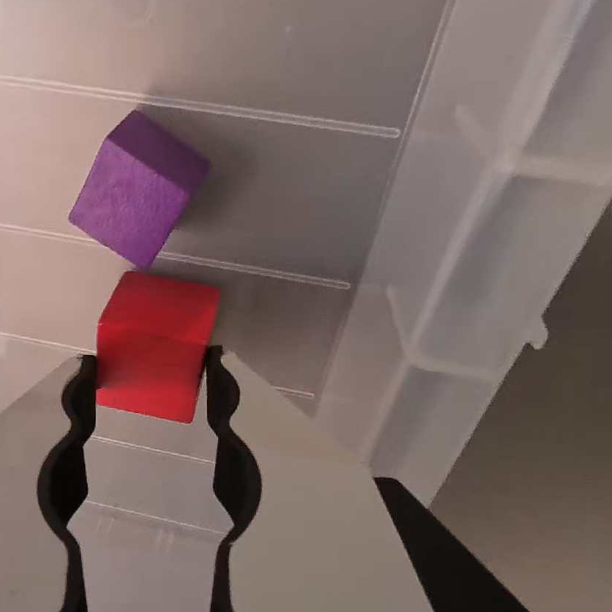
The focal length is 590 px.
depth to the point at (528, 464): 0.18 meters
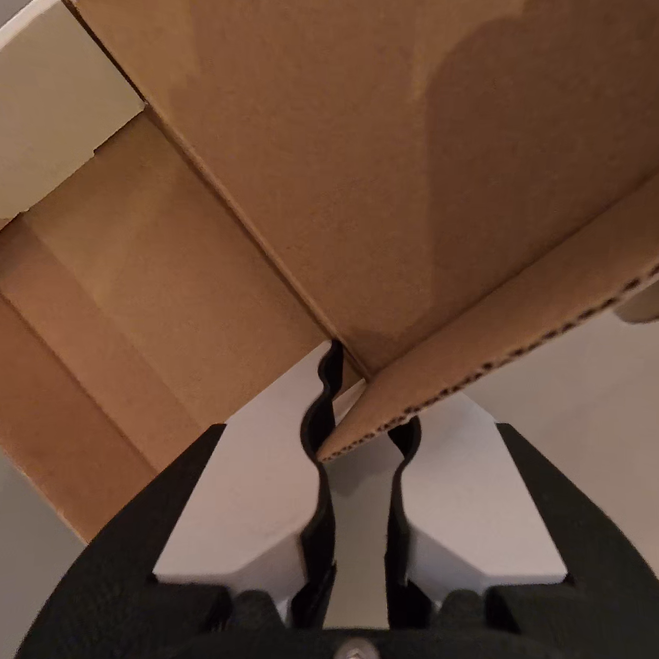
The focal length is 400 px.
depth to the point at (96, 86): 0.17 meters
